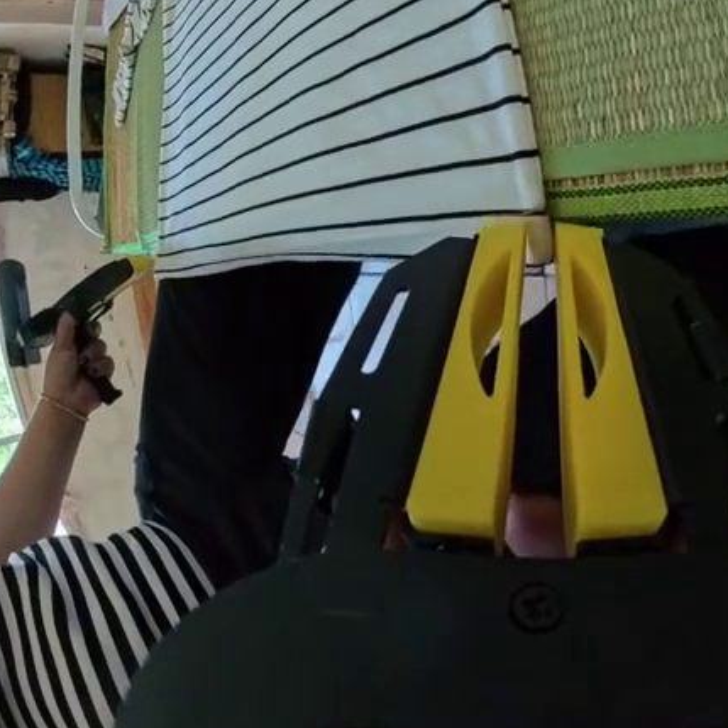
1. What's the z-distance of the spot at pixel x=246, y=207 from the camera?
38.2 centimetres
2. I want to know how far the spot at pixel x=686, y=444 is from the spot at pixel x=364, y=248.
22.3 centimetres
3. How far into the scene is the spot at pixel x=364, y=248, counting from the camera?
26.4 centimetres
